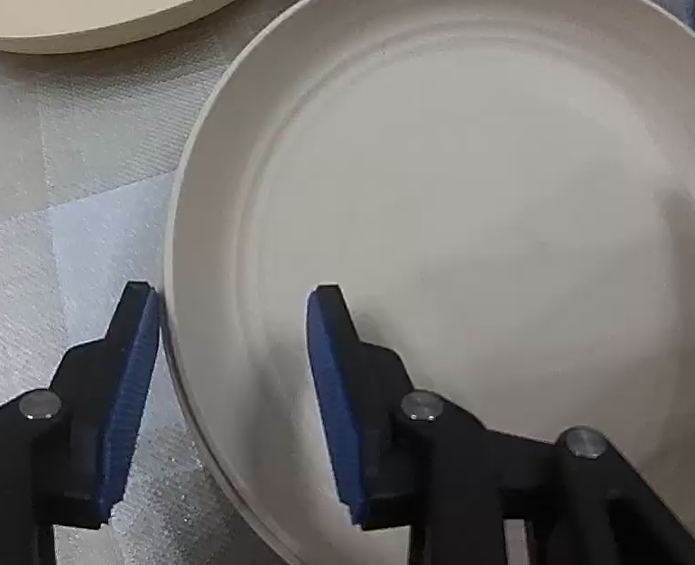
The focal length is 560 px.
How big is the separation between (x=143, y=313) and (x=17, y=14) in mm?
203

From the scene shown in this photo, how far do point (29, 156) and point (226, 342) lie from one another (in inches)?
4.53

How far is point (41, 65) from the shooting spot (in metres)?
0.201

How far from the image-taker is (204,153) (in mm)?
150

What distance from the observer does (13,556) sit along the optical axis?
50 millimetres

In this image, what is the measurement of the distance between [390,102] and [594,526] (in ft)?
0.525

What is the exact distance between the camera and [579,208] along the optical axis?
187 mm

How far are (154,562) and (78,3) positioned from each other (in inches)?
9.52

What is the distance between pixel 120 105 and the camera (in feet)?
0.647

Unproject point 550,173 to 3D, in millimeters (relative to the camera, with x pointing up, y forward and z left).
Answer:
(36, 190, -76)

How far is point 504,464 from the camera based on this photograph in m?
0.083

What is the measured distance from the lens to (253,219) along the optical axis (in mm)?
169

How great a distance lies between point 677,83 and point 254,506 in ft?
0.704

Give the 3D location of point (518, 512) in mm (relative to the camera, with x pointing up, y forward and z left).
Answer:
(-38, 80, -28)

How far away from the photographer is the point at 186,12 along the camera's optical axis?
0.188 meters

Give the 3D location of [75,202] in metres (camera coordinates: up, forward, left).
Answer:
(0.027, 0.179, 0.097)

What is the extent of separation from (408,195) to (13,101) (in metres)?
0.168

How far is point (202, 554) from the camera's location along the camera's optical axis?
5.66 inches
